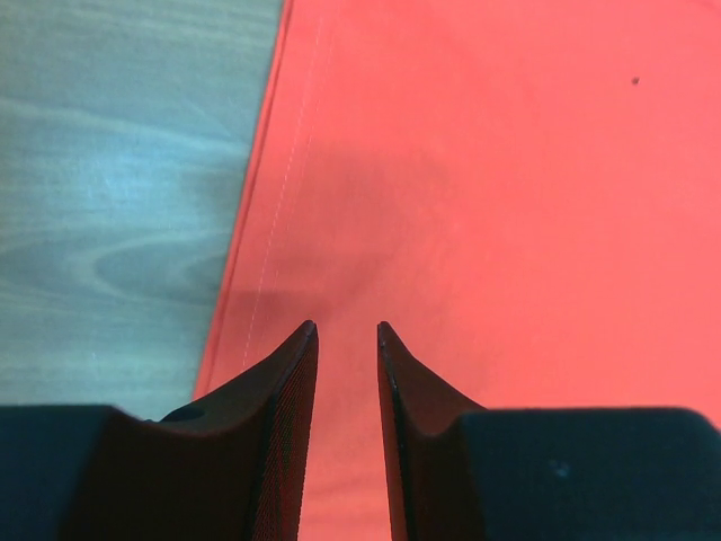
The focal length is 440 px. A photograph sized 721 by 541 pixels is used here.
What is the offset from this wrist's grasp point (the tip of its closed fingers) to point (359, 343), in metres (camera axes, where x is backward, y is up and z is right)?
(-0.049, -0.011, 0.005)

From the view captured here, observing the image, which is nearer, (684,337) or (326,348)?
(326,348)

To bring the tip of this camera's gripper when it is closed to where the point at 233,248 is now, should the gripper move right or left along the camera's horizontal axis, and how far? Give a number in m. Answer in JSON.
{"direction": "left", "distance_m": 0.046}

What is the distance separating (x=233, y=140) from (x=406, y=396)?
130 mm

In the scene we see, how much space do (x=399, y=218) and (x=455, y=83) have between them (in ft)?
0.20

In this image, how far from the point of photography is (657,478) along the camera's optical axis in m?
0.03

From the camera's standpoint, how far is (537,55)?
0.20m

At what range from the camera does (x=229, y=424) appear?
0.07 meters

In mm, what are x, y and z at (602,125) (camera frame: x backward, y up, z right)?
(-209, 72, 114)

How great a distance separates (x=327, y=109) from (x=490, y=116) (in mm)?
73

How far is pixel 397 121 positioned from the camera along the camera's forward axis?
0.18 meters

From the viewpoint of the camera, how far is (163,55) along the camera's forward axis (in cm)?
16.1

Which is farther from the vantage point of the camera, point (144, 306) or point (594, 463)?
point (144, 306)

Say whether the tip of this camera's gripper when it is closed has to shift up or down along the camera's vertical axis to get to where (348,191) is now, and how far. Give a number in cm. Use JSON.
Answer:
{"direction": "up", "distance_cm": 5.4}

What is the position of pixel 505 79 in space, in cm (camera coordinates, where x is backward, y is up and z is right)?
(-19.3, 8.7, 6.3)

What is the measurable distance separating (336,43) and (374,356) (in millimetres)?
133

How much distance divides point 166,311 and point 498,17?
0.612ft

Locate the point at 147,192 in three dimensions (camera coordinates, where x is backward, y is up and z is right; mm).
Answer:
(-168, 32, -83)

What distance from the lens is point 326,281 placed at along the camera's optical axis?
19.0cm

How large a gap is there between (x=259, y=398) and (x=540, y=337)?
17.5 cm

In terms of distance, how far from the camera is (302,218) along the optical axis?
0.18 meters

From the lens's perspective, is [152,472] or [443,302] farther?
[443,302]

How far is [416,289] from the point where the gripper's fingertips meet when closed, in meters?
0.06

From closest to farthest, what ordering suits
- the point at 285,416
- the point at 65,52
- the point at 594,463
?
the point at 594,463 → the point at 285,416 → the point at 65,52

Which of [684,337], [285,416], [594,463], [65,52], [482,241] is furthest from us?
[684,337]

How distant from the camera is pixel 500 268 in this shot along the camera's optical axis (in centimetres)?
20.9

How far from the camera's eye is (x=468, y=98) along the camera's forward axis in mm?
191
